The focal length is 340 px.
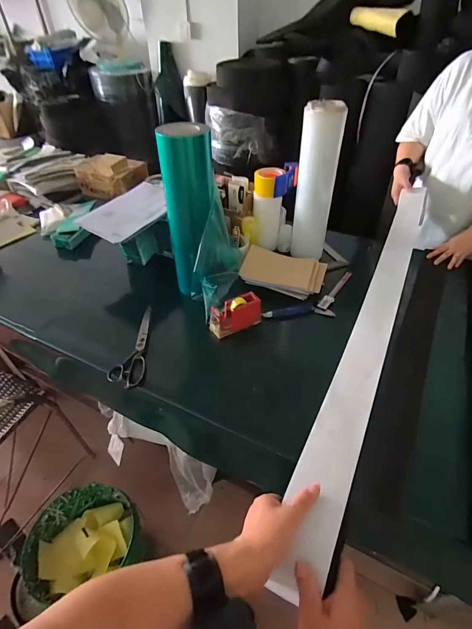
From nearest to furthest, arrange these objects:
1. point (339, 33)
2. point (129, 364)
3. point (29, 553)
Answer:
1. point (129, 364)
2. point (29, 553)
3. point (339, 33)

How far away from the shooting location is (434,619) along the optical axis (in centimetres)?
99.4

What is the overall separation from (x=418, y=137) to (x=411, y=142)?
3.2 cm

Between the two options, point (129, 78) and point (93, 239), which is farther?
point (129, 78)

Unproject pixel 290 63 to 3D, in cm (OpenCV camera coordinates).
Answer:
(25.9, -118.3, 159.3)

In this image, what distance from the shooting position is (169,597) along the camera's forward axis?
34.3 centimetres

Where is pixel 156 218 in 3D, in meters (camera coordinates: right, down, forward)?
(-0.236, -0.288, 1.011)

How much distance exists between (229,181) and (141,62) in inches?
70.68

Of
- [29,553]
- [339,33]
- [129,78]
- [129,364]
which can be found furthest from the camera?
[129,78]

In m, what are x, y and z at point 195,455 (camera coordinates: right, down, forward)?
(-0.120, 0.421, 1.008)

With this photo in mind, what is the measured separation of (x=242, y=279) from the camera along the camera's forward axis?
1.012m

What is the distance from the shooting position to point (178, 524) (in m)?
1.214

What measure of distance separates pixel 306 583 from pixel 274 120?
1.817 m

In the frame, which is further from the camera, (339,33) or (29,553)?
(339,33)

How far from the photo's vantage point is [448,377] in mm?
911

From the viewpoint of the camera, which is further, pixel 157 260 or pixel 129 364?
pixel 157 260

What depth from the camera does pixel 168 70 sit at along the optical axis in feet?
7.219

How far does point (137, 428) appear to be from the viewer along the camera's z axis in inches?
49.19

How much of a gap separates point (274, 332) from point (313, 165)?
53.5cm

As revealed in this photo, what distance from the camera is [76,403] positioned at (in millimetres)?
1311

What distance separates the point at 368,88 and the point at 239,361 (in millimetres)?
1314

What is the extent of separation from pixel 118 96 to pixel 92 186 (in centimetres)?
133.6

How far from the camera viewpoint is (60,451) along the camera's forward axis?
4.350 feet
